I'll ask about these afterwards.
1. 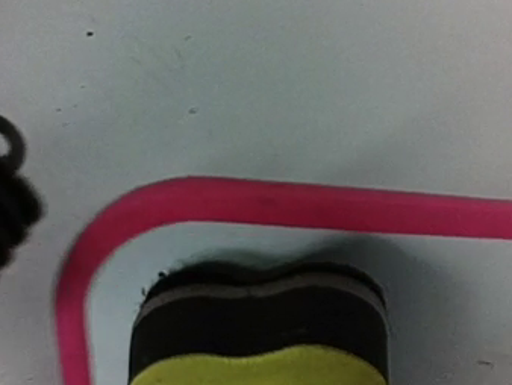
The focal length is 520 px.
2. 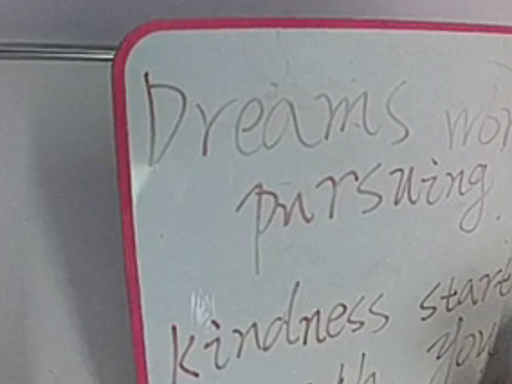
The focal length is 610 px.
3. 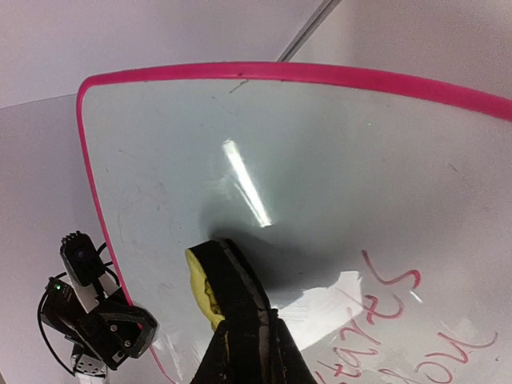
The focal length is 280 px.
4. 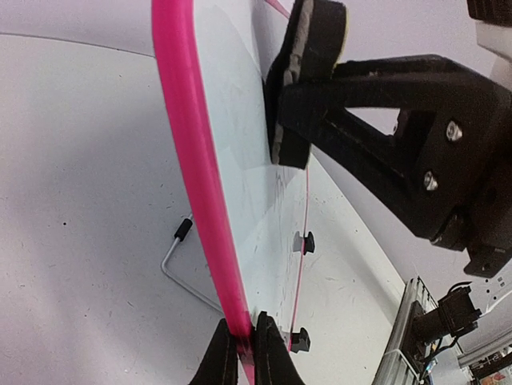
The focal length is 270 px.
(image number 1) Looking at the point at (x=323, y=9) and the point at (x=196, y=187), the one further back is the point at (x=323, y=9).
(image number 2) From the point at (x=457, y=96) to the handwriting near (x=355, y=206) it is 0.10 meters.
